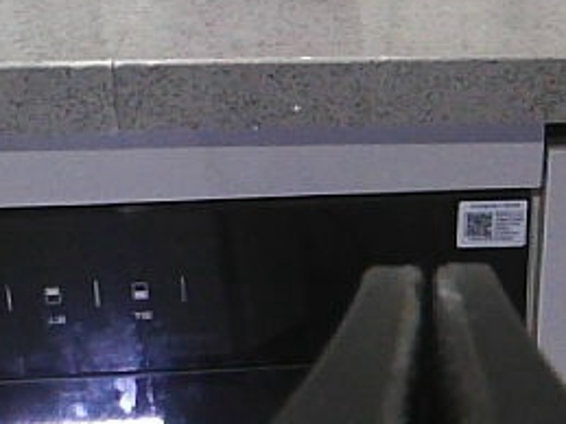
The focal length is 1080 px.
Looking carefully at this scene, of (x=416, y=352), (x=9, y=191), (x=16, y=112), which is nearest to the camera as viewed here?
(x=416, y=352)

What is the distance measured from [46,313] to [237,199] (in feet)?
0.422

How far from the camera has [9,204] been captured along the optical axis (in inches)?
24.28

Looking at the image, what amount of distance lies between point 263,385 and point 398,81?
218 millimetres

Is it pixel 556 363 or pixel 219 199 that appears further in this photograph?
pixel 556 363

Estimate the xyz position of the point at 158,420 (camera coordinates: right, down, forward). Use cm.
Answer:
(-7.2, 12.3, 68.9)

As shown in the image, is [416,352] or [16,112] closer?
[416,352]

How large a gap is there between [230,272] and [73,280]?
0.086 m

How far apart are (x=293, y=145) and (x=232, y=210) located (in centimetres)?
5.4

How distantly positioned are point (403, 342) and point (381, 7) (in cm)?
54.5

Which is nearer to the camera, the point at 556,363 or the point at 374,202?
the point at 374,202

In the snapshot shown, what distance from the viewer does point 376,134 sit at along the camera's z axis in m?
0.590

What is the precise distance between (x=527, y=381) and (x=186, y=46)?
0.499m

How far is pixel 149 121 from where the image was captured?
0.572 m

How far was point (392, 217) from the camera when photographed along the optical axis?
2.031 feet

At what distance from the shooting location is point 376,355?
9.7 centimetres

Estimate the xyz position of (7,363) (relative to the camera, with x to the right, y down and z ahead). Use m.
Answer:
(-0.155, 0.084, 0.670)

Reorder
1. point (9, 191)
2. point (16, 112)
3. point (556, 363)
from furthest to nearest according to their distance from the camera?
point (556, 363), point (9, 191), point (16, 112)

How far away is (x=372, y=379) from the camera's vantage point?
0.093m

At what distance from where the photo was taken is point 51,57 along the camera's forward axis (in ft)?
1.870

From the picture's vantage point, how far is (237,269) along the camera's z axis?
638mm

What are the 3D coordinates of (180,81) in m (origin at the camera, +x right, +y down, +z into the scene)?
(-0.052, -0.066, 0.562)

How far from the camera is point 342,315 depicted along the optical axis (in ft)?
2.139
